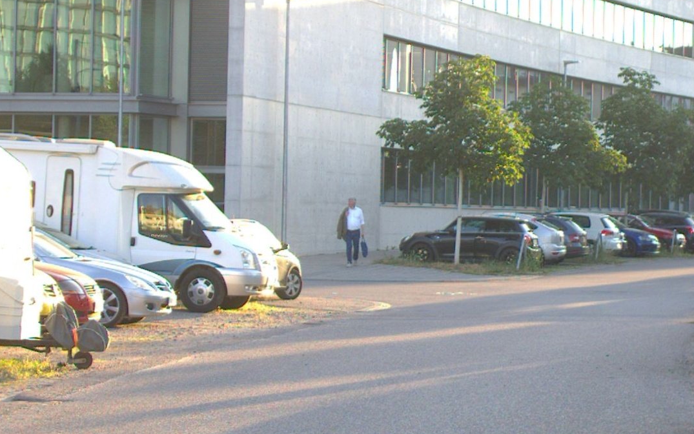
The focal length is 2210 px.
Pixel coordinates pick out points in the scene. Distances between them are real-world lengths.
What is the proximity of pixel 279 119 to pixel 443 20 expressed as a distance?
15073 mm

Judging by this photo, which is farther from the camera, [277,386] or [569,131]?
[569,131]

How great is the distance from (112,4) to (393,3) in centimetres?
1149

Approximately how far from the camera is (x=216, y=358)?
25.1 meters

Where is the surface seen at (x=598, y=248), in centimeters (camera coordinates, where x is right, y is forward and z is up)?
(732, 6414, -91)

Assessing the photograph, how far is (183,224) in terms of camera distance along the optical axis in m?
37.4

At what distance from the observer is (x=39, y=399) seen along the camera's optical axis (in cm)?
1924

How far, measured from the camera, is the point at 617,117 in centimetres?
7729

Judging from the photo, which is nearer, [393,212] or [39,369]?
[39,369]

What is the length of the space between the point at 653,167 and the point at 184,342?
50697 mm

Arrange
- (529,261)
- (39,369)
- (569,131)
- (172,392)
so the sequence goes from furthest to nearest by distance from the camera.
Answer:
(569,131) → (529,261) → (39,369) → (172,392)

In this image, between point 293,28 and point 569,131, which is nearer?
point 293,28

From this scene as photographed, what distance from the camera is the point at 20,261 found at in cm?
2303

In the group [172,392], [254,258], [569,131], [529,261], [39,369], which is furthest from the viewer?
[569,131]

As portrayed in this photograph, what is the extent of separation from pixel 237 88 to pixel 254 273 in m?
25.3

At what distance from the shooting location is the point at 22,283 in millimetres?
22561

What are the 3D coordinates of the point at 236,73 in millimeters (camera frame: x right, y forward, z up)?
(-3022, 60613, 3896)

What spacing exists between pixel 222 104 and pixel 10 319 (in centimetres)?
3830

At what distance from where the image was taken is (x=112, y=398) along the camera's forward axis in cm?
1915

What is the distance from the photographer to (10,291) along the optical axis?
74.0 ft

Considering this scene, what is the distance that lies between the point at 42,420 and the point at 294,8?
43.2 m

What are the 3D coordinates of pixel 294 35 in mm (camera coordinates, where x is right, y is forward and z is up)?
(-1416, 59791, 4858)

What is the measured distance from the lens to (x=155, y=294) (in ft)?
102
